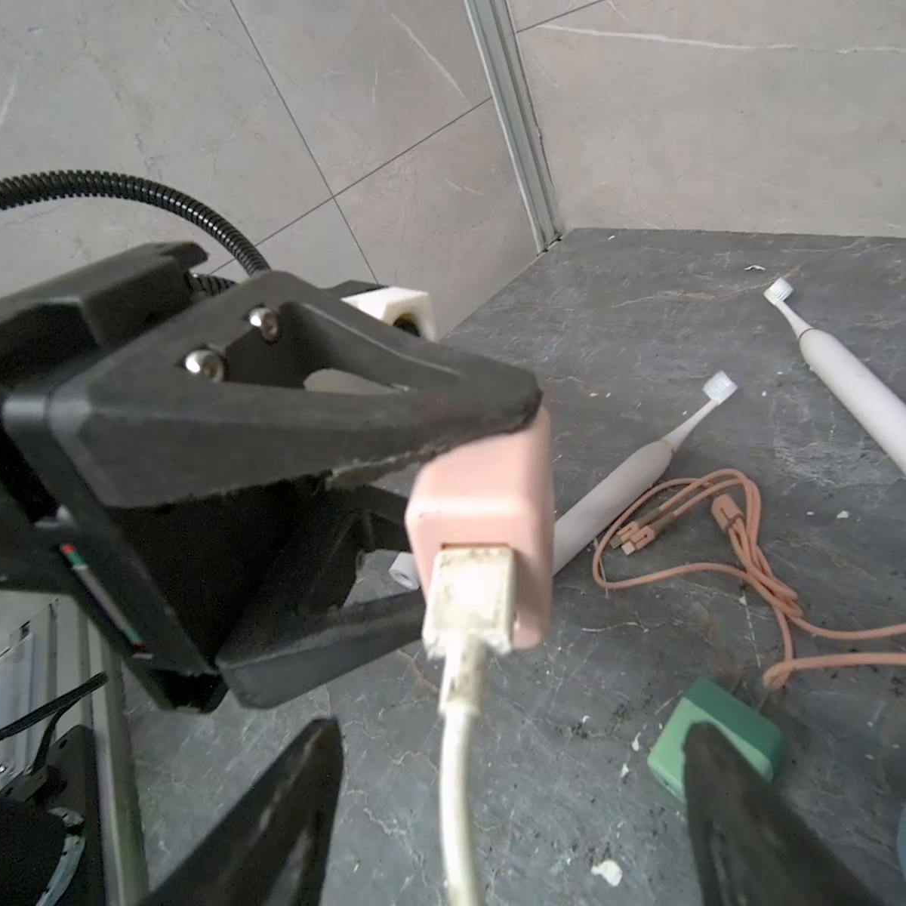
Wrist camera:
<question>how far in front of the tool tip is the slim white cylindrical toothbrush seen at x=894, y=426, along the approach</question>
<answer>Approximately 21 centimetres.</answer>
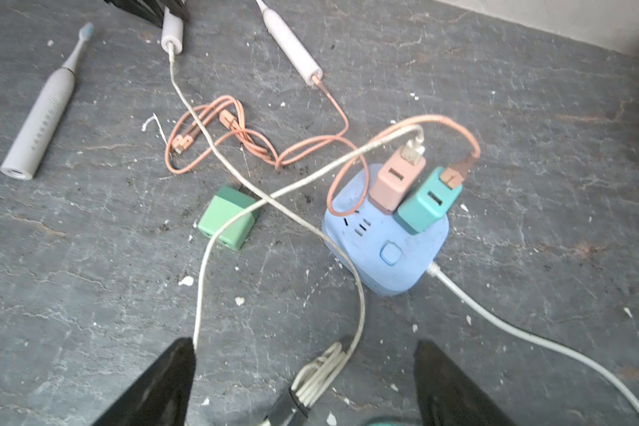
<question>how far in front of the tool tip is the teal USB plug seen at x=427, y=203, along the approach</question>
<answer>Approximately 13 centimetres.</answer>
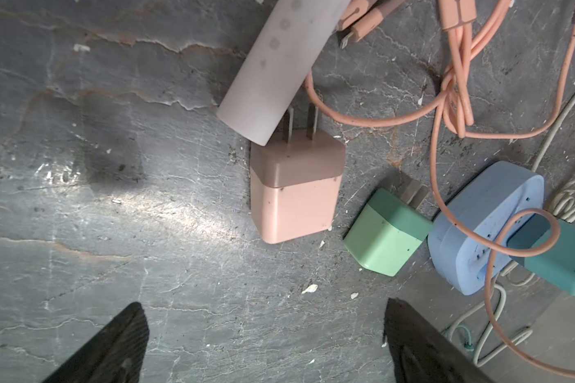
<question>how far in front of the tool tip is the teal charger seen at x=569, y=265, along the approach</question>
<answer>Approximately 9 centimetres.</answer>
